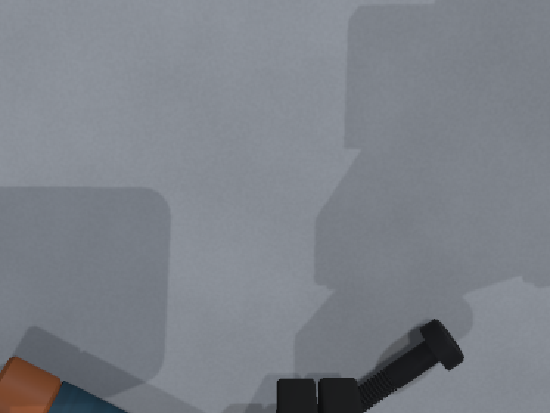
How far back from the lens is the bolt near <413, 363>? 17.8 cm
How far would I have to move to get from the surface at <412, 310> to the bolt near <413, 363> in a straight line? 1.2 cm
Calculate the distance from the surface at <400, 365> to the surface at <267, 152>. 5.6 cm
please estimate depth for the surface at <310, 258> 17.9 cm
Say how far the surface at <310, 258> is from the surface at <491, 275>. 4.2 cm
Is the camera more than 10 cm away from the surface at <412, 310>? Yep
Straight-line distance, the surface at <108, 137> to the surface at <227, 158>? 2.6 cm
